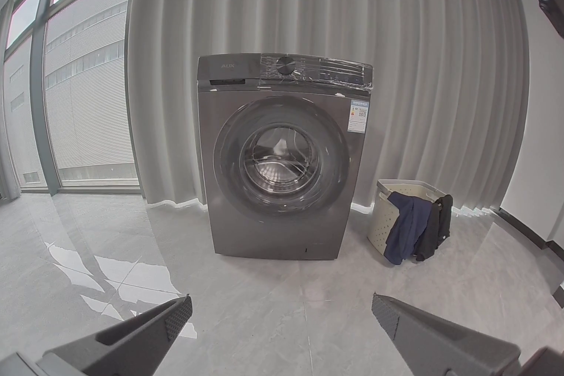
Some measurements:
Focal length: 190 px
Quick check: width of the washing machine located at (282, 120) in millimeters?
587
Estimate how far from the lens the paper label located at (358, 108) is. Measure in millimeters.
589
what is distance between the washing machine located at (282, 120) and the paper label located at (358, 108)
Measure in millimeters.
265
